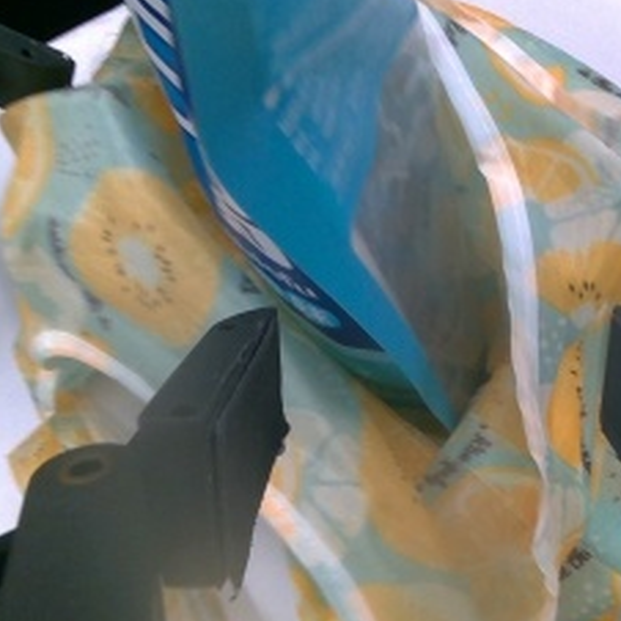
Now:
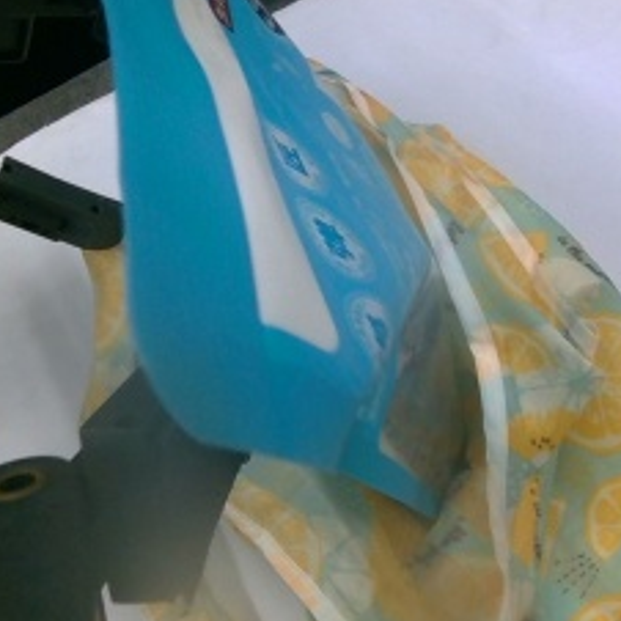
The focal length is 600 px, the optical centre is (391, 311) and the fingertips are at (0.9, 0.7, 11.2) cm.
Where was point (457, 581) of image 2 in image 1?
[482, 502]
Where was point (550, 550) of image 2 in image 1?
[602, 462]
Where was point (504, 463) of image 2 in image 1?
[533, 316]
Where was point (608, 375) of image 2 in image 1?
out of view
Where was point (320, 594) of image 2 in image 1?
[297, 518]
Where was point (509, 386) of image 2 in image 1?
[535, 214]
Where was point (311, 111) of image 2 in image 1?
out of view
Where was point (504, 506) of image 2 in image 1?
[536, 380]
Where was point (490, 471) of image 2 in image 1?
[516, 328]
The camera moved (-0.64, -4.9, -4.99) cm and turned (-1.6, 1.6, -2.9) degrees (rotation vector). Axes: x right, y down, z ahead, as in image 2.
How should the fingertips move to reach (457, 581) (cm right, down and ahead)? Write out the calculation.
Same point in image 1: (482, 502)
Lens distortion: small
Without the rotation = (482, 502) rotated by (1.6, -1.6, 2.9) degrees = (455, 487)
Shift in y = 487 - 581 = -94 px
Pixels from centre = 487 - 311 = 176 px
Depth = (focal length * move down - pixels from centre * move ahead) / shift = (600 * (-4.9) - 176 * (-4.99)) / (-94) = (-2940 - (-878.24)) / (-94) = -2061.76 / (-94) = 21.9 cm
Right of the camera = (x - centre x) * depth / focal length = (457 - 391) * 21.9 / 600 = 2.4 cm
Down from the camera = (y - centre y) * depth / focal length = (581 - 311) * 21.9 / 600 = 9.9 cm
From the fingertips = (right, down, depth) - fingertips = (2.4, 9.9, 21.9) - (0.9, 0.7, 11.2) = (1.5, 9.2, 10.7) cm
Is that point where the fingertips would close? no
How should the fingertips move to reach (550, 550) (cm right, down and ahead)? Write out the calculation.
Same point in image 1: (602, 462)
Lens distortion: small
Without the rotation = (602, 462) rotated by (1.6, -1.6, 2.9) degrees = (575, 453)
Shift in y = 453 - 550 = -97 px
Pixels from centre = 453 - 311 = 142 px
Depth = (focal length * move down - pixels from centre * move ahead) / shift = (600 * (-4.9) - 142 * (-4.99)) / (-97) = (-2940 - (-708.58)) / (-97) = -2231.42 / (-97) = 23.0 cm
Right of the camera = (x - centre x) * depth / focal length = (550 - 391) * 23.0 / 600 = 6.1 cm
Down from the camera = (y - centre y) * depth / focal length = (550 - 311) * 23.0 / 600 = 9.2 cm
From the fingertips = (right, down, depth) - fingertips = (6.1, 9.2, 23.0) - (0.9, 0.7, 11.2) = (5.2, 8.5, 11.8) cm
Is that point where the fingertips would close? no
